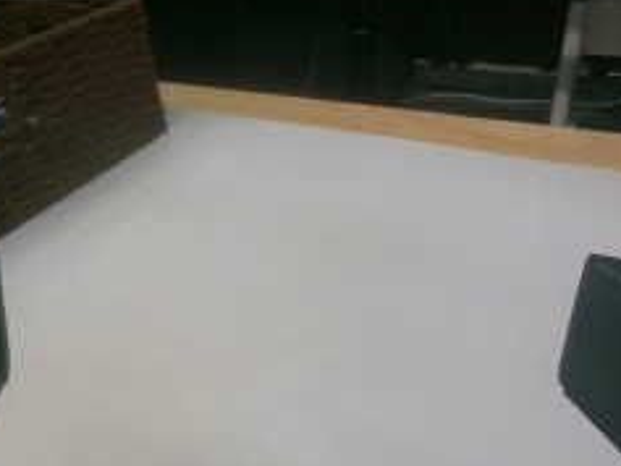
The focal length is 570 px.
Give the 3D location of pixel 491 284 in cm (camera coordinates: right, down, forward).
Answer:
(9.2, 2.7, 31.3)

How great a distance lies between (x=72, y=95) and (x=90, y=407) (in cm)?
25.4

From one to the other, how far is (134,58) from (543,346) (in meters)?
0.369

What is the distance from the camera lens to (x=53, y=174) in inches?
16.20

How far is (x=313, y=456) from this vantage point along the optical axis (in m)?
0.233

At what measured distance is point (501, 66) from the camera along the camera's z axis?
86.56 inches

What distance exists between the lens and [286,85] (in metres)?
1.726

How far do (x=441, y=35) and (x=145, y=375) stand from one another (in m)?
2.121

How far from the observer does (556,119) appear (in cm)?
169.1

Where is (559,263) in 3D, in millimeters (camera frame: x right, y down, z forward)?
(130, 16, 323)

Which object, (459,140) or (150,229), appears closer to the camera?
(150,229)

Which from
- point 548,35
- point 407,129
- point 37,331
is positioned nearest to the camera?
point 37,331

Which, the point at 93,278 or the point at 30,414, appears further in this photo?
the point at 93,278

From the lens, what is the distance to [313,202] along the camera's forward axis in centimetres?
39.3

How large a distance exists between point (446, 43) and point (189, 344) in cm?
211.4

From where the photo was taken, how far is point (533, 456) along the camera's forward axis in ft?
0.755

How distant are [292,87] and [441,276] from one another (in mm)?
1491

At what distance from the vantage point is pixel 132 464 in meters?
0.232

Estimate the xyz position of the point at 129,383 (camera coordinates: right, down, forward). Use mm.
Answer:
(-89, 74, 269)

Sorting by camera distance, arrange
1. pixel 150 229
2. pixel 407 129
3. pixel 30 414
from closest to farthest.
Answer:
pixel 30 414 → pixel 150 229 → pixel 407 129

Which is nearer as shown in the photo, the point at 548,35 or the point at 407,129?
the point at 407,129

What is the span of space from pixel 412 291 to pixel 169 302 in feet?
0.439

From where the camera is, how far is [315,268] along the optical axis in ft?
1.096
